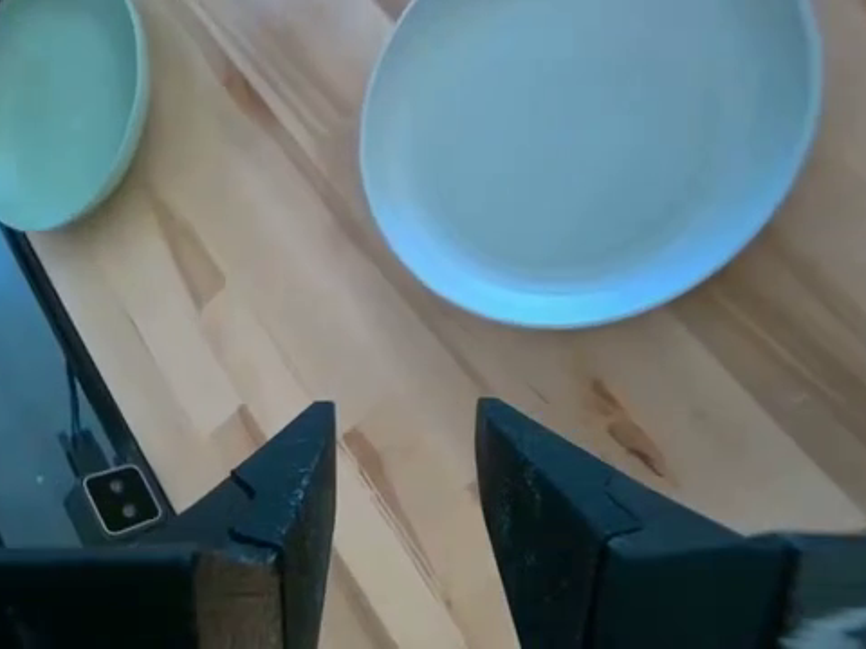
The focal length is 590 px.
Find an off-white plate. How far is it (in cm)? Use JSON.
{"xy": [587, 127], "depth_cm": 28.2}
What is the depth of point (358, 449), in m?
0.337
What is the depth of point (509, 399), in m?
0.300
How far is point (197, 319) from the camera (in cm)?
39.4
